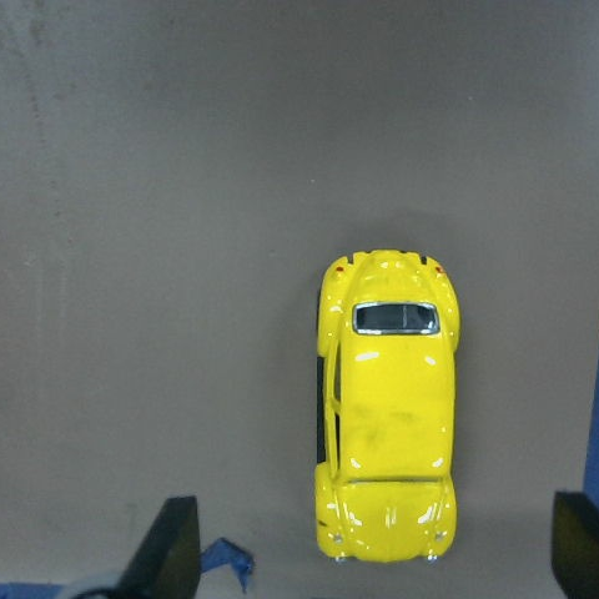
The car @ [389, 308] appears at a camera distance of 17.9 centimetres.
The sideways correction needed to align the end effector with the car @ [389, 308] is 0.6 centimetres to the right.
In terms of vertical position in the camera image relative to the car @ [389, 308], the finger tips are further down.
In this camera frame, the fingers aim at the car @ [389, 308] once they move up.
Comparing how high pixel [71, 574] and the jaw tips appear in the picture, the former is lower.
